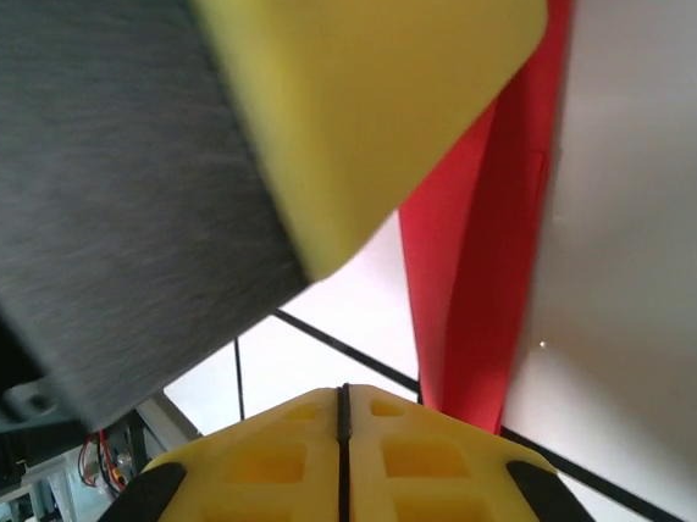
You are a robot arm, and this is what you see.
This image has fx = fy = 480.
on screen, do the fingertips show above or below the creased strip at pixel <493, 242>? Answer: below
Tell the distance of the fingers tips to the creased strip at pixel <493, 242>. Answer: 4.6 cm
